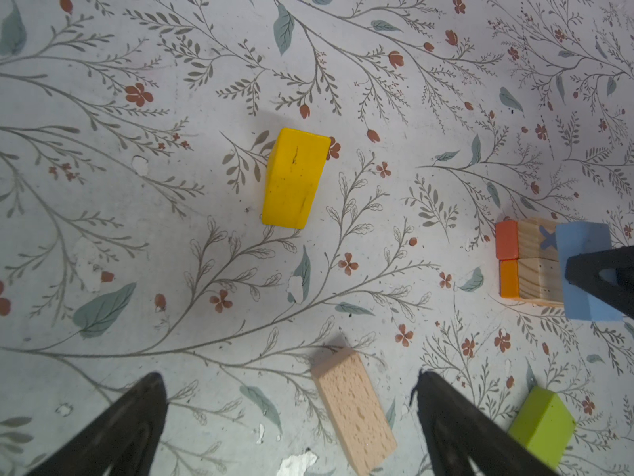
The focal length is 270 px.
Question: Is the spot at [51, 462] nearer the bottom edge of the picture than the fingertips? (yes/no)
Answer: Yes.

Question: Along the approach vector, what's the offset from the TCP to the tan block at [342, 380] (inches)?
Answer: That'd be 1.7 inches.

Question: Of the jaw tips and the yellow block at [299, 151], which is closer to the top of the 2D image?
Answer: The yellow block at [299, 151] is nearer the top of the 2D image than the jaw tips.

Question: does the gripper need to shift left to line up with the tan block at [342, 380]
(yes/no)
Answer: No

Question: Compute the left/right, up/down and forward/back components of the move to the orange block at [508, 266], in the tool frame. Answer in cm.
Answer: Move 17.7 centimeters to the right, 3.1 centimeters down and 12.0 centimeters forward.

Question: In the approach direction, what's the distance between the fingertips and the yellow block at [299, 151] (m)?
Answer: 0.092 meters along the approach axis.

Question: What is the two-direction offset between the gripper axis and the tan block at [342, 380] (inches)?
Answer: The alignment correction needed for the tan block at [342, 380] in the gripper frame is 1.2 inches to the right and 2.1 inches down.

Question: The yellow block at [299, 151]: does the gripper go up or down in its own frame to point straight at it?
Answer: Shift up.

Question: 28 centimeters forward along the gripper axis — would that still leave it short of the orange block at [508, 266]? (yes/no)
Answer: No

